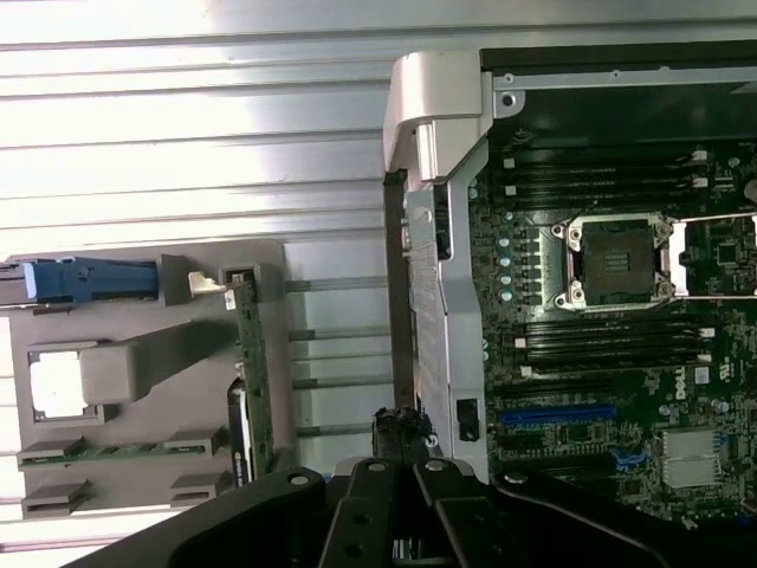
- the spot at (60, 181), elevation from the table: 0 cm.
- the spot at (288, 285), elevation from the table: 0 cm.
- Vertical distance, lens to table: 38 cm.
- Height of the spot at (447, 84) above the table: 17 cm.
